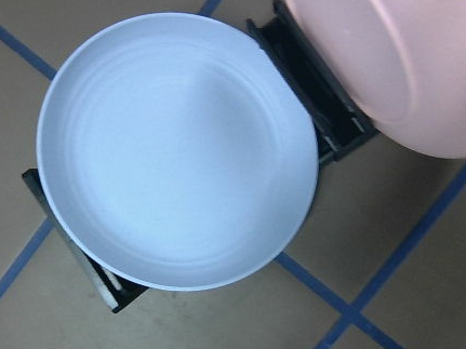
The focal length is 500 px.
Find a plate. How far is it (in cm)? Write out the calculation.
Location: (177, 156)
Endpoints: (91, 37), (256, 269)
Apparent size = √((256 − 91)² + (269 − 37)²) = 285 px
True size ≈ 19.8 cm
Depth = focal length × true size / apparent size = 500 × 19.8 / 285 = 34.7 cm
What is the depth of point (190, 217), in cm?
37.7
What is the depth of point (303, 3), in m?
0.299
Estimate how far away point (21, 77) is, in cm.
43.1
